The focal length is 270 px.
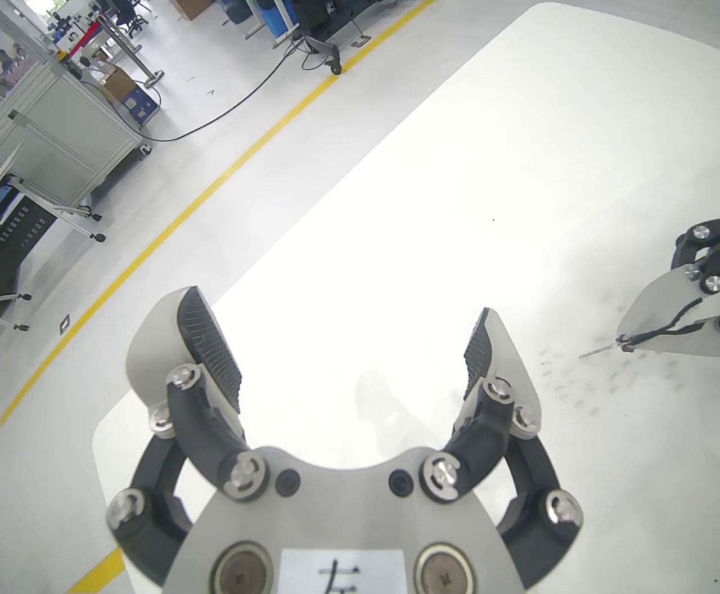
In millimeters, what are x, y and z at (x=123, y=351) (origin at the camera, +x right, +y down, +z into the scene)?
(-1202, 281, 1369)

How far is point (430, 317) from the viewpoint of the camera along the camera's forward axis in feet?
0.873

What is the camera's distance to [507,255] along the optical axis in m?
0.261

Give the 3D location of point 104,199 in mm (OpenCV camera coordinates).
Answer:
(-2008, -806, 2073)

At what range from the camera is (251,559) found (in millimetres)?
46

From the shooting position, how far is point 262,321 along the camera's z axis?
330mm

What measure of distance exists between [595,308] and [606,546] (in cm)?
18.3

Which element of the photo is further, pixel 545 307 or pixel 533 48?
pixel 533 48

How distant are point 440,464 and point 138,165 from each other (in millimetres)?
2896

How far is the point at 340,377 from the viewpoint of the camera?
10.87 inches

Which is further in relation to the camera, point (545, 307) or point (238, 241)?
point (238, 241)

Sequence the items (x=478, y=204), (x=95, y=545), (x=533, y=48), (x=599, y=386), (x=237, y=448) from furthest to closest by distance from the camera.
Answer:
(x=95, y=545)
(x=533, y=48)
(x=478, y=204)
(x=599, y=386)
(x=237, y=448)

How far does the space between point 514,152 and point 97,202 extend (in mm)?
2982

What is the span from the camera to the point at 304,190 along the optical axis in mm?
1340

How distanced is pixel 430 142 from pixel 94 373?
6.365ft

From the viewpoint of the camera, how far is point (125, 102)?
2239 millimetres

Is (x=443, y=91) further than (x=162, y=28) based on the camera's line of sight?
No

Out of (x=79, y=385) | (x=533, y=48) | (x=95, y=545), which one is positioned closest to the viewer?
(x=533, y=48)

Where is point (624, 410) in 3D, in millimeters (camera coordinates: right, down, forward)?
(215, 88, 194)

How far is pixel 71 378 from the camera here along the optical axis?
144.7 cm

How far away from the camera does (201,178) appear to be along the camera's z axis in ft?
5.537

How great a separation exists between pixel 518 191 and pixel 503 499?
0.943 feet

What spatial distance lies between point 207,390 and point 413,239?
263mm
